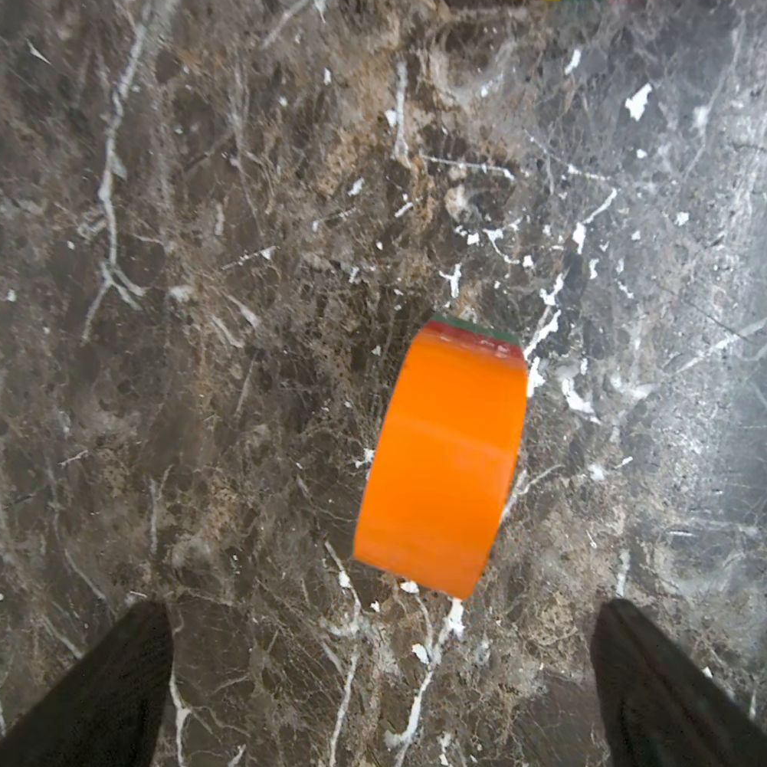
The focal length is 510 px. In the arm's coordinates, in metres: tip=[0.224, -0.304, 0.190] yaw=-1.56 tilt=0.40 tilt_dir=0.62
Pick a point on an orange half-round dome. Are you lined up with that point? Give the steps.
Orange half-round dome: at (437, 453)
Where the gripper would land: (409, 548)
Offset right in the picture ≈ 0.006 m
Offset up in the picture ≈ 0.022 m
Picture right, in the arm's axes = (cos(yaw), sin(yaw)) = (cos(-1.56), sin(-1.56)) = (0.011, -1.000)
Picture up, in the arm's axes = (-sin(yaw), cos(yaw)) = (1.000, 0.011)
Move = offset right · picture right + offset up · picture up = 0.006 · (0.011, -1.000) + 0.022 · (1.000, 0.011) = (0.022, -0.006) m
New position = tip + move = (0.224, -0.304) + (0.022, -0.006) = (0.246, -0.310) m
Length of the move = √(0.022² + (-0.006)²) = 0.023 m
Lined up (within 0.02 m)? 0.023 ≥ 0.02, so no
